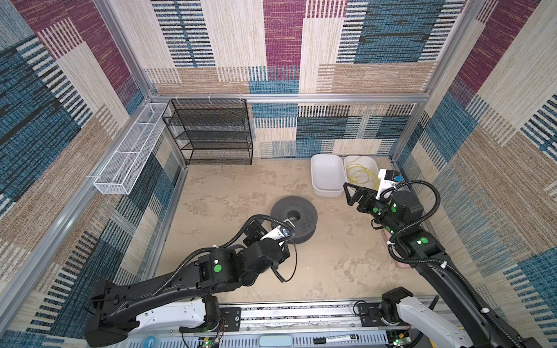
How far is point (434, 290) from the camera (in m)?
0.492
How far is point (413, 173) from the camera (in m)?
1.122
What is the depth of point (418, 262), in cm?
51.2
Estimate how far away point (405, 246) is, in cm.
52.4
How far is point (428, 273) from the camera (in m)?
0.496
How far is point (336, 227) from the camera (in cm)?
96.9
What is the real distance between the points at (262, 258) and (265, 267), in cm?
2.7
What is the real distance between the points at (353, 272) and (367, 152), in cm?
70.5
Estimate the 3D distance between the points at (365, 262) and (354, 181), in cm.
39.6
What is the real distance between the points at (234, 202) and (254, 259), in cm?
63.1
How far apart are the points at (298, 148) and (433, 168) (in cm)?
64.3
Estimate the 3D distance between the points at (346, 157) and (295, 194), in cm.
34.8
